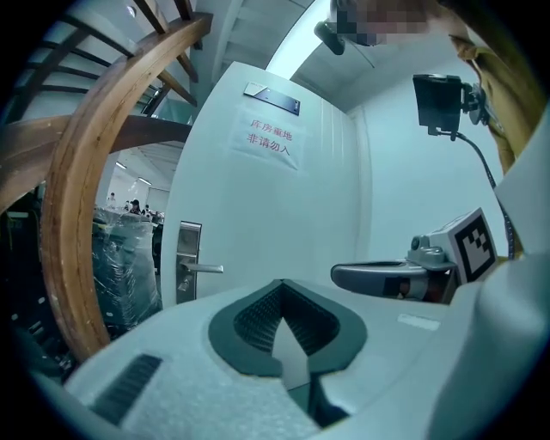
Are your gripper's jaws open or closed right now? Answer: Closed, or nearly so
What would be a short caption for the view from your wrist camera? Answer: Gripper facing a closed white door
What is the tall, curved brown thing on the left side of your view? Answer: A wooden beam or post
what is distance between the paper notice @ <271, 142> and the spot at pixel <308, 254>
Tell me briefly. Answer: Straight line: 49.7 centimeters.
